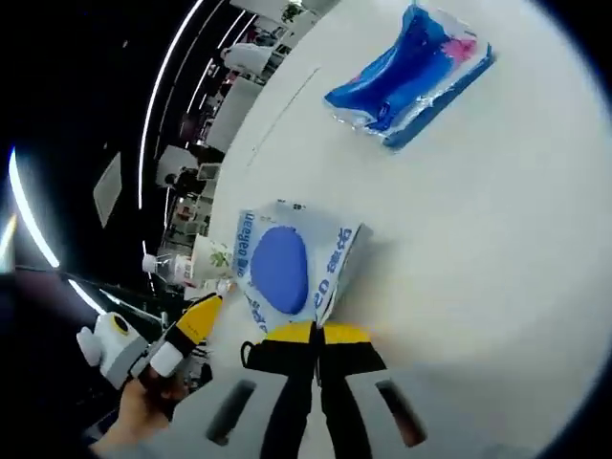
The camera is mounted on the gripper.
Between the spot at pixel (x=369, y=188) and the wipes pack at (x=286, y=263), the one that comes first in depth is the spot at pixel (x=369, y=188).
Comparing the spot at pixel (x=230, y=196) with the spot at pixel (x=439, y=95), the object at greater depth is the spot at pixel (x=230, y=196).
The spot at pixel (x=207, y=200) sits 376 cm from the camera.
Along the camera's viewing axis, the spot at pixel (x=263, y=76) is 196 cm out.
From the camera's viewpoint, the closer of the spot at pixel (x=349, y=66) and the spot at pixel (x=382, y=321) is the spot at pixel (x=382, y=321).
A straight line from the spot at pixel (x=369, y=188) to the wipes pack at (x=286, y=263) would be 9 cm long.
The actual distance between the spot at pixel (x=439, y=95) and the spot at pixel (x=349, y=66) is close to 17 cm.
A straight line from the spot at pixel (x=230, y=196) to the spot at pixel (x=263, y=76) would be 242 cm long.
